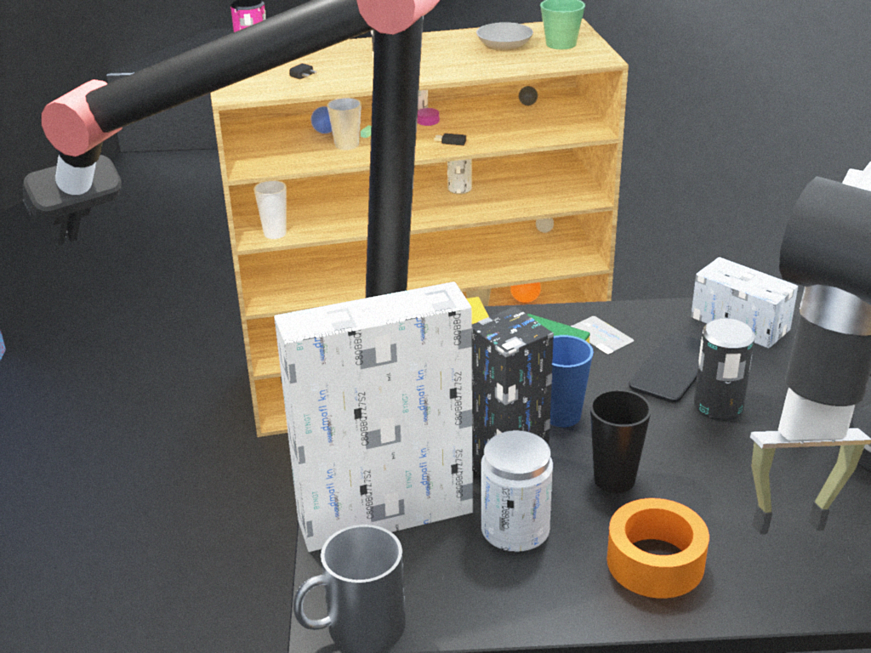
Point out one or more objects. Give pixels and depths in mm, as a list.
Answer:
- can [724, 368]: 1491 mm
- box [379, 411]: 1272 mm

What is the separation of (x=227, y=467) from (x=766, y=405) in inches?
53.09

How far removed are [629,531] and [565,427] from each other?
232 mm

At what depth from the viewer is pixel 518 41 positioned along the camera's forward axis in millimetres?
2370

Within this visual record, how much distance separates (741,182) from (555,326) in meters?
2.155

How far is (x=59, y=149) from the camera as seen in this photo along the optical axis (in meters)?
1.325

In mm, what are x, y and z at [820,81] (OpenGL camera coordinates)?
(1436, 916, -4324)

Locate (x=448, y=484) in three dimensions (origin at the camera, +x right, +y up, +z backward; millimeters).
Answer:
(15, -185, -1362)

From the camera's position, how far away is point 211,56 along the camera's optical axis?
1.241 m

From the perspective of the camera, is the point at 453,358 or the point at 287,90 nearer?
the point at 453,358

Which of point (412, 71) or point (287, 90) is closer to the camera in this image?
point (412, 71)

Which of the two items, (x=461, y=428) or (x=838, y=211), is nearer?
(x=838, y=211)

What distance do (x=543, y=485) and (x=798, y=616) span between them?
30.6 centimetres

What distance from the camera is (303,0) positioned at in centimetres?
450.5

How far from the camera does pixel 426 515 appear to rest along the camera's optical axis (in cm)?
137.8

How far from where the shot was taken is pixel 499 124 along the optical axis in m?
2.478

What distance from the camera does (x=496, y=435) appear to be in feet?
4.353

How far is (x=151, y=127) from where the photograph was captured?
3878mm
